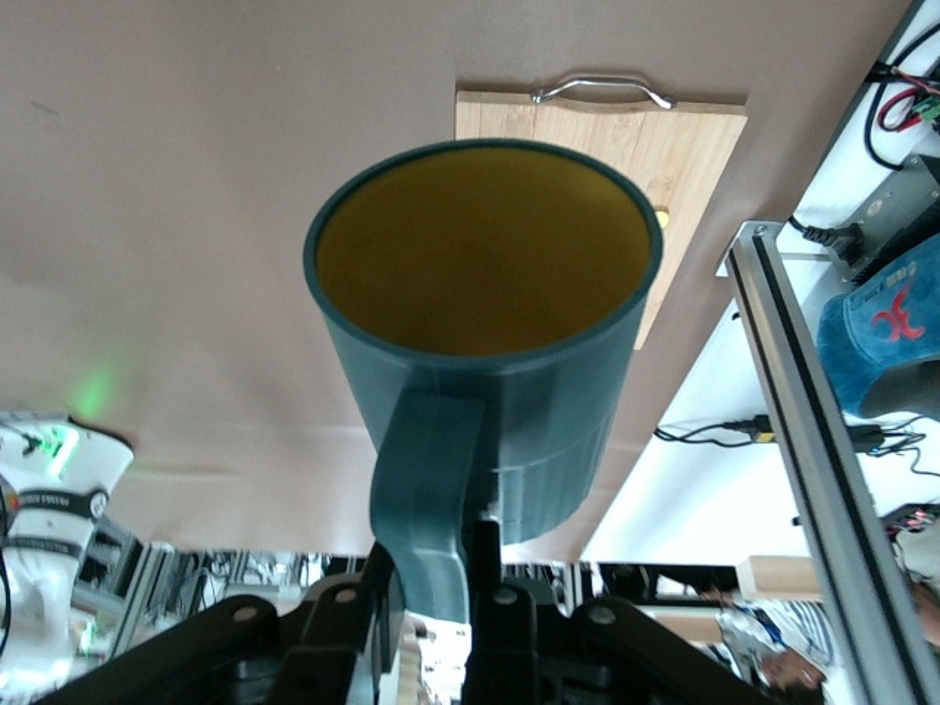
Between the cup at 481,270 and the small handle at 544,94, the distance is 32.1 centimeters.
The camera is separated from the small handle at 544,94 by 45.6 centimeters.
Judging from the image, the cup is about 12.3 centimeters long.
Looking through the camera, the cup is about 19.7 centimeters away.
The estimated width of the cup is 7.3 centimeters.
